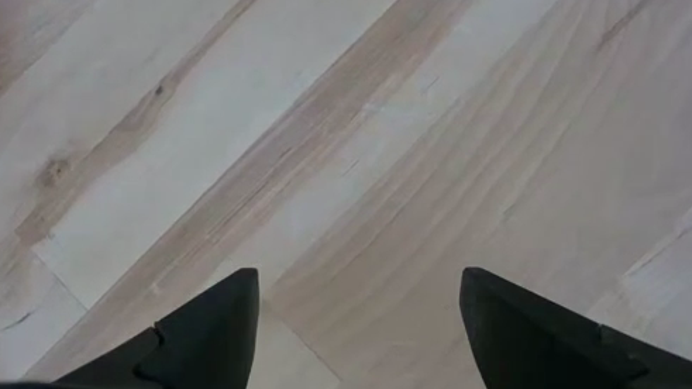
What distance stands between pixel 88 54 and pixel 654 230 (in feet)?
0.804

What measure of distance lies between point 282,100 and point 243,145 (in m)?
0.025

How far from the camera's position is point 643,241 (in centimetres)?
18.6

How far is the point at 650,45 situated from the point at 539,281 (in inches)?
4.14

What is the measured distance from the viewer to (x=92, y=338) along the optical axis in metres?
0.183

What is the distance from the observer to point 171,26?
193 mm

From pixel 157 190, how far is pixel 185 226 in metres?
0.019

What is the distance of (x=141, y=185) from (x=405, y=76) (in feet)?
0.390

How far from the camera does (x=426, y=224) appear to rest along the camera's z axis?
0.186 meters

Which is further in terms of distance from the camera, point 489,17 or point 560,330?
point 489,17

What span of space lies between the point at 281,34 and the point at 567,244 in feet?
0.475

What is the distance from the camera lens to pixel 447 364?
182mm

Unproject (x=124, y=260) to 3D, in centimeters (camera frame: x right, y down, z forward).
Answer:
(-9.3, 2.7, 18.5)

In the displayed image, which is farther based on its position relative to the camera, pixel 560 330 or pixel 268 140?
pixel 268 140

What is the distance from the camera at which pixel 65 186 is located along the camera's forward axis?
18.8 centimetres

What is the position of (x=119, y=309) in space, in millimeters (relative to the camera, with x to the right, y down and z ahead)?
(-95, 48, 184)

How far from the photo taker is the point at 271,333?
0.601 feet

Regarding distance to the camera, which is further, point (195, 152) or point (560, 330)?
point (195, 152)

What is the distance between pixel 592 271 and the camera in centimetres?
18.5

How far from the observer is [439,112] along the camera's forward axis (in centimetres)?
19.0

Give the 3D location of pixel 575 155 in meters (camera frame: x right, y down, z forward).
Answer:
(0.092, -0.015, 0.188)
